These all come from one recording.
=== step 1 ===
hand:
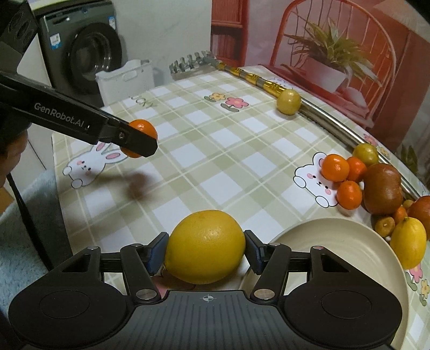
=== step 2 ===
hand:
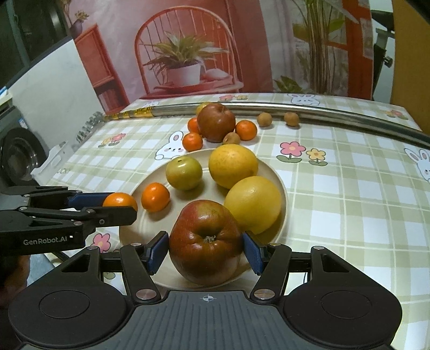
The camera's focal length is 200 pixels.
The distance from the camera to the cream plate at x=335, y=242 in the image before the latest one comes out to 17.7 cm.
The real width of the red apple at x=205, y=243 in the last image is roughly 5.2 cm.
